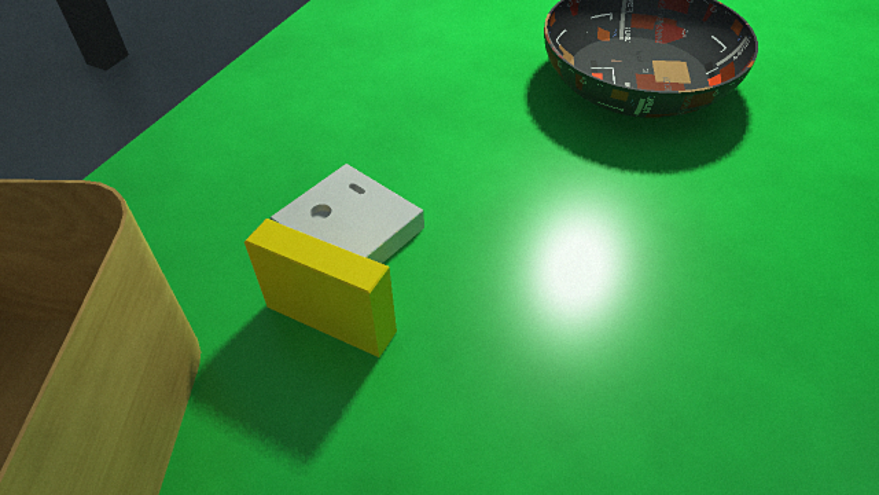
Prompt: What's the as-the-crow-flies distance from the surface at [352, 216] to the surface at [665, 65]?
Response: 26.4 centimeters

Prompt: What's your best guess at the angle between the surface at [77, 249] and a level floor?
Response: 90°

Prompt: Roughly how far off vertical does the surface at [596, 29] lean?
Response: 46°

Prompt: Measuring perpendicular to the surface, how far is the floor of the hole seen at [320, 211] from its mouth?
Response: 0.6 centimeters

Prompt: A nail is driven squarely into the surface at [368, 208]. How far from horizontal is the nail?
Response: 90°

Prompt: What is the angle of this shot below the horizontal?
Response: 48°

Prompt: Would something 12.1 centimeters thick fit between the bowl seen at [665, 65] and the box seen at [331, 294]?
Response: yes

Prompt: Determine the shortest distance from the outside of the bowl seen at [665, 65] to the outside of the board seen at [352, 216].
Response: 13.9 centimeters

